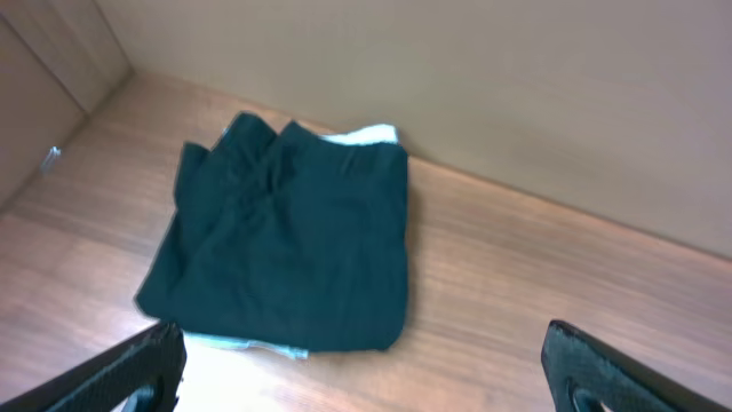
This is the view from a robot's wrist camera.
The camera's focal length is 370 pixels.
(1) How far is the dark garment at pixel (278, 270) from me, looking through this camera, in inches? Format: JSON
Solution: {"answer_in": 15}
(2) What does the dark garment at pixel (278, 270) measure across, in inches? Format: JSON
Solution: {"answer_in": 11}
